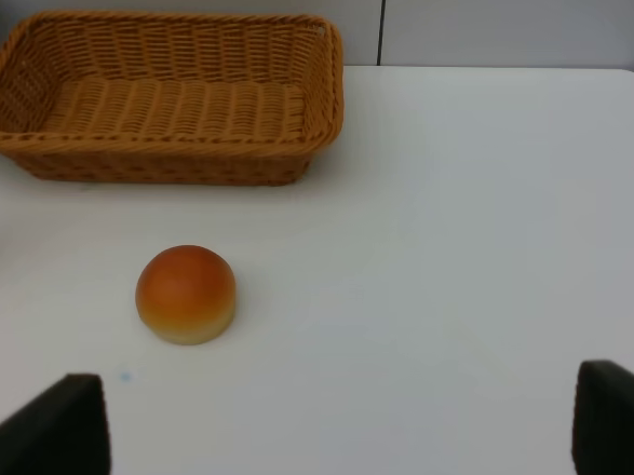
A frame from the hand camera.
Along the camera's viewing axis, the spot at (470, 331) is 445 millimeters out.
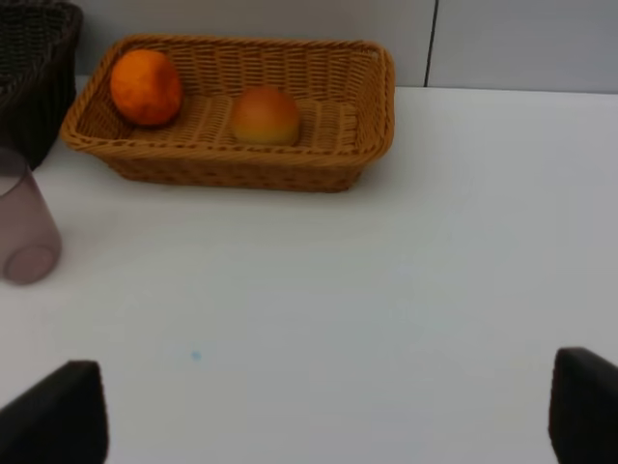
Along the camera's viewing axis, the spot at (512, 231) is 505 millimeters out.
